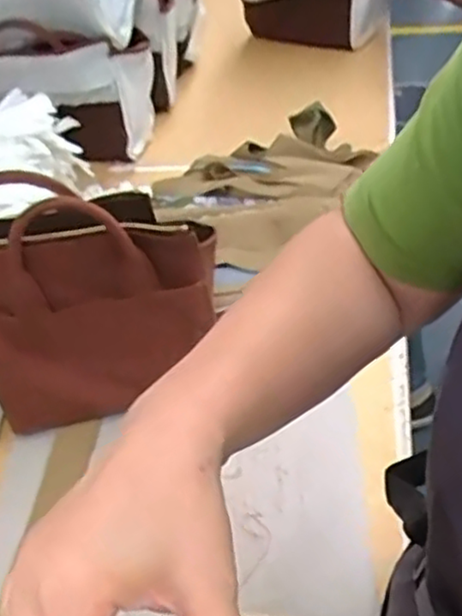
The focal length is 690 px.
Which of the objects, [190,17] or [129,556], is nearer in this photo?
[129,556]

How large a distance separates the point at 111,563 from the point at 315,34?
1.29 meters

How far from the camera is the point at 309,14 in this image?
1.36m

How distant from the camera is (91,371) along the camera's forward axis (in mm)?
689

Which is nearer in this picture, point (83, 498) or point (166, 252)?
point (83, 498)

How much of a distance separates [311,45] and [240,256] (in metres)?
0.69

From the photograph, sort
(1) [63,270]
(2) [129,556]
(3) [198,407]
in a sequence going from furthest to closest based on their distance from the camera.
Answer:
(1) [63,270]
(3) [198,407]
(2) [129,556]

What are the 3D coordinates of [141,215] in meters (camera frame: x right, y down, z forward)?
(-0.081, -0.079, 0.658)

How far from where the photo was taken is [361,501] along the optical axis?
2.028ft

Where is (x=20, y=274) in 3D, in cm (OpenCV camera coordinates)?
(-18.8, -2.6, 64.0)

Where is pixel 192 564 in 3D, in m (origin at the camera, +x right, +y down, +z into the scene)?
(-0.014, 0.093, 0.239)

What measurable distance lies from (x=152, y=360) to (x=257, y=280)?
0.36 m

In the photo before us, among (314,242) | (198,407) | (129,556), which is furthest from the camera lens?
(314,242)

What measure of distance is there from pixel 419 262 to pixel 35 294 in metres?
0.41

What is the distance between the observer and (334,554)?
579 millimetres

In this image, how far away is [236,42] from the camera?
142.0 centimetres

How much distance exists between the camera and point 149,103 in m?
1.17

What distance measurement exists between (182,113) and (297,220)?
462mm

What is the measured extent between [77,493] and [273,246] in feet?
2.06

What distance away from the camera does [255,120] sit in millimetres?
1323

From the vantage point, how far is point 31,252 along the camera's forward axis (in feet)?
2.07

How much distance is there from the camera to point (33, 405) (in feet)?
2.28

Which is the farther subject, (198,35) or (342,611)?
(198,35)
